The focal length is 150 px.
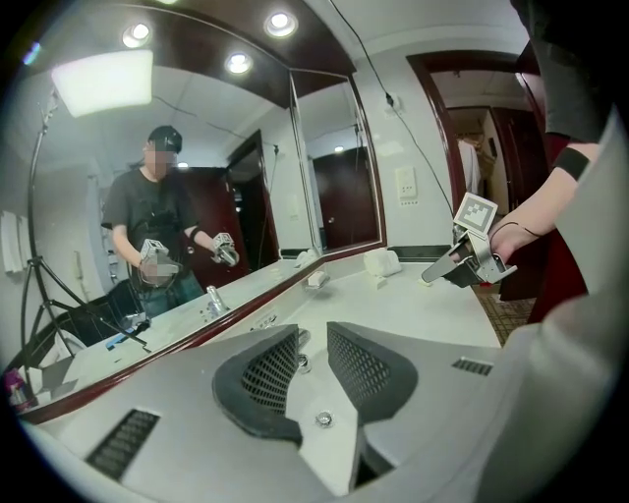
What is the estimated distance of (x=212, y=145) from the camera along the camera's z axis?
1274mm

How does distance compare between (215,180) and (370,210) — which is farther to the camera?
(215,180)

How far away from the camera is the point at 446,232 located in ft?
1.89

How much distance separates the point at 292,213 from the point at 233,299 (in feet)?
2.29

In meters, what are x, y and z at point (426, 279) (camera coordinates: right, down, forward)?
(0.239, 0.064, 0.260)

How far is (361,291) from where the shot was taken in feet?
1.88

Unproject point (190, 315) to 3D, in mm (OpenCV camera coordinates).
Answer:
(-558, 310, 538)

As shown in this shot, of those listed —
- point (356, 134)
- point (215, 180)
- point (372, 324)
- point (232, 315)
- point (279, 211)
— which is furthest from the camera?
point (215, 180)

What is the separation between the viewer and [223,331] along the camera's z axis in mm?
292

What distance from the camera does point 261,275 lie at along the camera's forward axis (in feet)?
3.15

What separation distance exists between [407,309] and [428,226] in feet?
1.55

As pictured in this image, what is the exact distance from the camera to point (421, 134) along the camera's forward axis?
505mm

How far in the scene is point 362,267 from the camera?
2.431 feet

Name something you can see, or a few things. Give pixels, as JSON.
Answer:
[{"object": "faucet", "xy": [301, 351]}]

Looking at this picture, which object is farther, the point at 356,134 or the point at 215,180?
the point at 215,180

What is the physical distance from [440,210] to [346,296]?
61.0 centimetres

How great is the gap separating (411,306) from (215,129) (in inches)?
75.59

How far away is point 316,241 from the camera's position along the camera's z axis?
1.00 m
